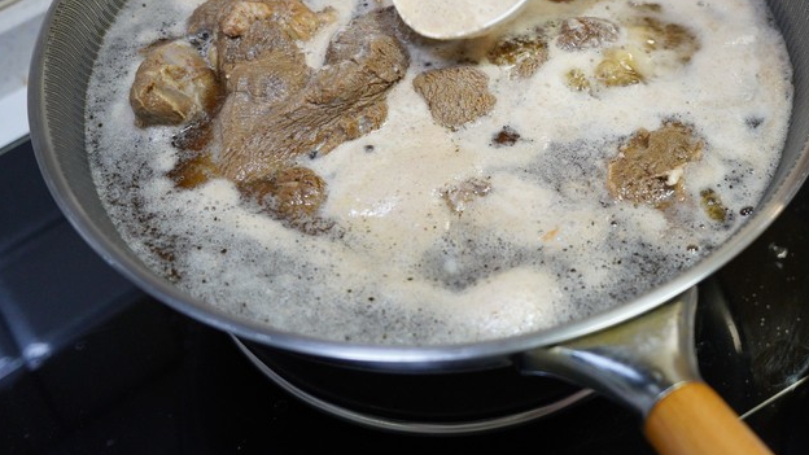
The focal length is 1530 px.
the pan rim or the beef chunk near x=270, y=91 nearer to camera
pan rim
